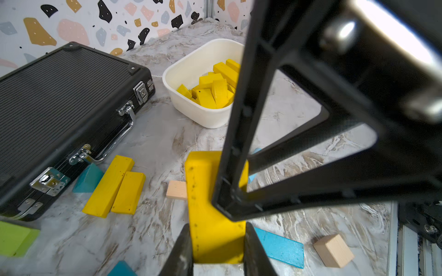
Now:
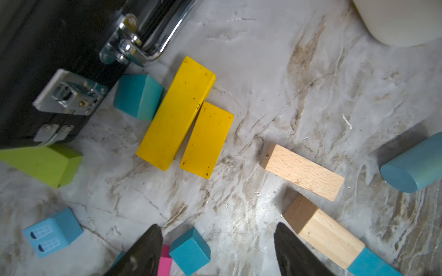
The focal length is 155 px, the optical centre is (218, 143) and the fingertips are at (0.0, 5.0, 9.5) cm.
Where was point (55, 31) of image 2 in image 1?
[52, 153]
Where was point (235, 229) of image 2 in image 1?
[158, 251]
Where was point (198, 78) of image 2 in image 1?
[122, 162]
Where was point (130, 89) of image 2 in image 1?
[83, 178]
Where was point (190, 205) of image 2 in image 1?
[120, 243]
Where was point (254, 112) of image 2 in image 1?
[159, 171]
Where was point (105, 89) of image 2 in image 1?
[68, 180]
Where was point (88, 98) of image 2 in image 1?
[58, 181]
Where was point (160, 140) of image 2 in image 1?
[99, 198]
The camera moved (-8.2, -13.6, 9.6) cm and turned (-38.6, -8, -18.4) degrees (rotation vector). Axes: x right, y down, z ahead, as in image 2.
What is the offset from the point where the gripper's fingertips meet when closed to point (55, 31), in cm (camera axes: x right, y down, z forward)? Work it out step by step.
In image 1: (52, 153)
Lens distortion: small, but non-square pixels can throw off triangulation
Estimated depth ≈ 7.8 cm
Right of the camera ≈ -8.3 cm
Down from the camera ≈ -5.4 cm
From the fingertips = (right, down, depth) - fingertips = (-8.3, -5.4, 7.8) - (0.0, 5.0, 9.5) = (-8.3, -10.4, -1.7) cm
Between the fingers? no
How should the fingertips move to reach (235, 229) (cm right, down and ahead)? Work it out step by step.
In image 1: (158, 251)
Lens distortion: small
With the camera's turn undone = (158, 251) rotated by (38.6, 8, 18.4) degrees = (179, 117)
Disparity in y = 117 - 229 = -112 px
Pixels from centre = 117 - 143 = -26 px
Depth = (focal length · move down - pixels from centre · move ahead) / disparity = (155 · (-13.6) - (-26) · 9.6) / (-112) = (-2108 - (-249.6)) / (-112) = -1858.4 / (-112) = 16.6 cm
Right of the camera ≈ 1.8 cm
Down from the camera ≈ 8.7 cm
From the fingertips = (right, down, depth) - fingertips = (1.8, 8.7, 16.6) - (0.0, 5.0, 9.5) = (1.8, 3.7, 7.1) cm
Between the fingers? no
